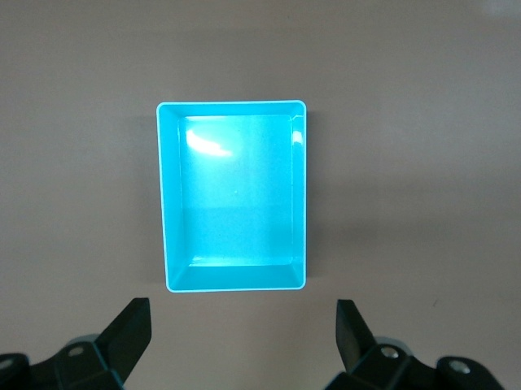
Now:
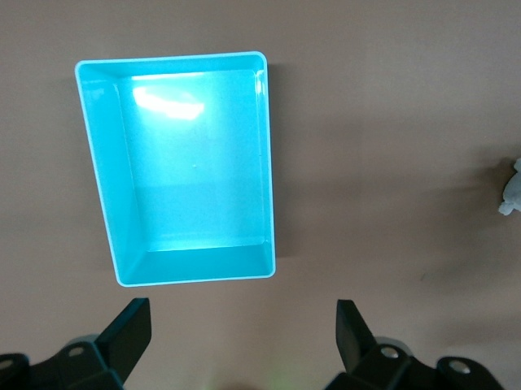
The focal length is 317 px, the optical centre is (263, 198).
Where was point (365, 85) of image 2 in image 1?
[381, 131]
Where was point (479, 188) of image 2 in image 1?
[482, 221]
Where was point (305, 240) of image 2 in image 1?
[328, 262]
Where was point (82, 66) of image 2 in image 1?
[162, 106]
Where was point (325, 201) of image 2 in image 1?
[346, 227]
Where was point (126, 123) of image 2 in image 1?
[182, 154]
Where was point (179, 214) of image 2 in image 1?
[219, 233]
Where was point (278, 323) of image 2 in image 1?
[300, 342]
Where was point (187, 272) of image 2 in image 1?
[226, 283]
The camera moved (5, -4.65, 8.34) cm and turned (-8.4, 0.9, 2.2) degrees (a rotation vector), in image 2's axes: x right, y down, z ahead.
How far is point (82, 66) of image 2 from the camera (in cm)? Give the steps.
In image 1: (162, 106)
Lens distortion: small
Corrected for the turn = (162, 106) rotated by (8.4, -0.9, -2.2) degrees = (146, 57)
Disparity in x = 146 - 82 = 64 px
Pixels from centre = 146 - 263 = -117 px
Depth = (focal length · move right - pixels from centre · move ahead) / disparity = (317 · 5 - (-117) · 8.34) / 64 = (1585 - (-975.78)) / 64 = 2560.78 / 64 = 40.0 cm
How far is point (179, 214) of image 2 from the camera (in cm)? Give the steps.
In image 1: (219, 233)
Lens distortion: small
Corrected for the turn = (219, 233) rotated by (8.4, -0.9, -2.2) degrees = (215, 188)
Disparity in x = 215 - 179 = 36 px
Pixels from centre = 215 - 263 = -48 px
Depth = (focal length · move right - pixels from centre · move ahead) / disparity = (317 · 5 - (-48) · 8.34) / 36 = (1585 - (-400.32)) / 36 = 1985.32 / 36 = 55.1 cm
